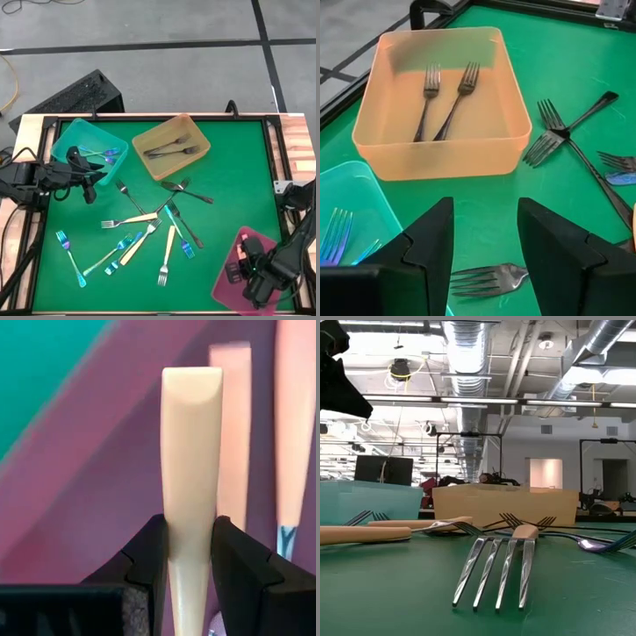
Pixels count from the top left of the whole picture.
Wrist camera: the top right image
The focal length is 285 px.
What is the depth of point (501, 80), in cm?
42.2
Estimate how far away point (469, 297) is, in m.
0.245
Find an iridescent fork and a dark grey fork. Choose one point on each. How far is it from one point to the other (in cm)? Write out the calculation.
Iridescent fork: pixel (332, 239), depth ~ 27.7 cm
Dark grey fork: pixel (487, 280), depth ~ 25.4 cm
Difference in the image plane ~ 15.3 cm
Depth difference = 27.7 - 25.4 = 2.3 cm
Distance = sqrt(difference in the image plane**2 + depth difference**2) = sqrt(15.3**2 + 2.3**2) = 15.5 cm
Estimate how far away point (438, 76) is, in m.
0.456
